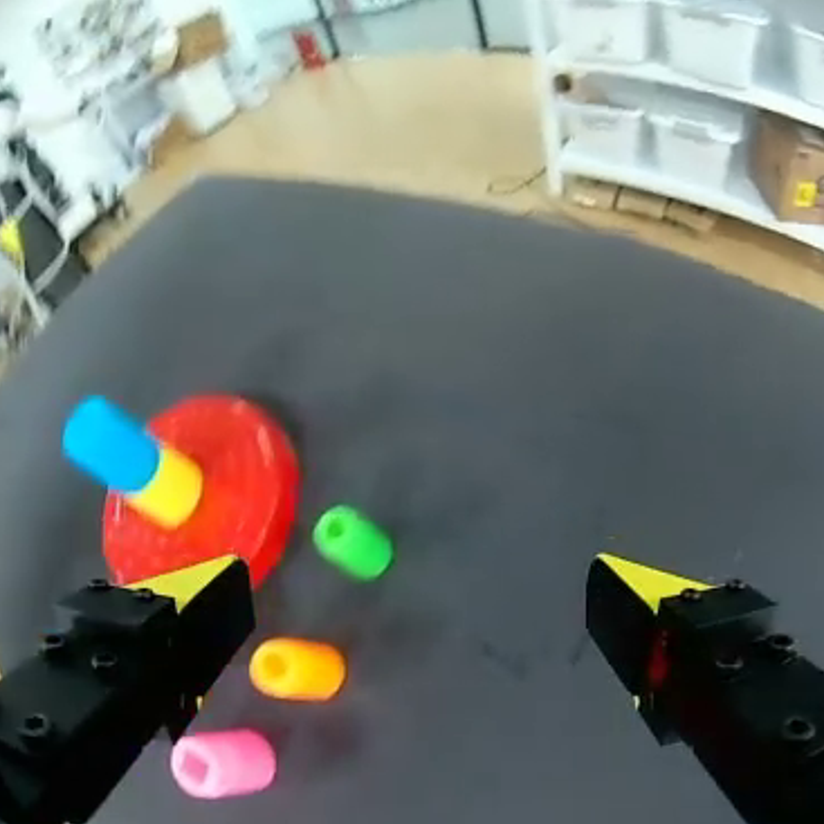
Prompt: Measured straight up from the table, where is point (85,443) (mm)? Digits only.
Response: 119

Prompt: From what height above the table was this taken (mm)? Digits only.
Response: 269

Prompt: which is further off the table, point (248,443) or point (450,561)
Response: point (248,443)

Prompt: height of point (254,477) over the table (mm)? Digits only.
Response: 23

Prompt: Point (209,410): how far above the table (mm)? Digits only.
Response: 24

